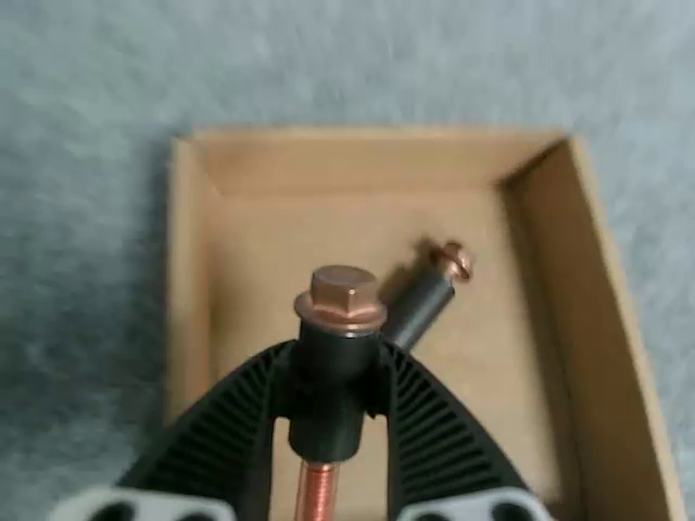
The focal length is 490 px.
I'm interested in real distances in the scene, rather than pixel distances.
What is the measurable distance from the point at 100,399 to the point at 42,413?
0.065 ft

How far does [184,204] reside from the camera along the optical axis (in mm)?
174

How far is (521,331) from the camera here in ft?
0.722

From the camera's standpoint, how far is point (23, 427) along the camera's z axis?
178mm

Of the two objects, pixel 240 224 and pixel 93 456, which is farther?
pixel 240 224

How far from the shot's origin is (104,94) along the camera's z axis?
229 millimetres

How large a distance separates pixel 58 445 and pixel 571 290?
209 millimetres

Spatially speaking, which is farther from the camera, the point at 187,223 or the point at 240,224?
the point at 240,224

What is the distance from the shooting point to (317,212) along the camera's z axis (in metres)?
0.223

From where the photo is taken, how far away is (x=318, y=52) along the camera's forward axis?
25.7 cm

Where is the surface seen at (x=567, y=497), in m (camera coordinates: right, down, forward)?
(0.084, 0.096, 0.200)

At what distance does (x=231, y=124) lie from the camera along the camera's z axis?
234 millimetres

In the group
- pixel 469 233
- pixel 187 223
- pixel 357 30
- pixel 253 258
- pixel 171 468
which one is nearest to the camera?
pixel 171 468

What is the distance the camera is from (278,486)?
18.1 centimetres

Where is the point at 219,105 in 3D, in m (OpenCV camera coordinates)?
(-0.068, -0.075, 0.237)

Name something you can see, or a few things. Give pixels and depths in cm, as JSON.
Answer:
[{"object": "black sleeve", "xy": [326, 429], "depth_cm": 11.1}, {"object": "copper hex bolt", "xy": [344, 296], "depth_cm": 10.4}, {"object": "brown cardboard box", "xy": [187, 271], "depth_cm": 16.6}]

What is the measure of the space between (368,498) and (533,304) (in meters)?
0.111

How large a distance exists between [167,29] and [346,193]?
126 millimetres
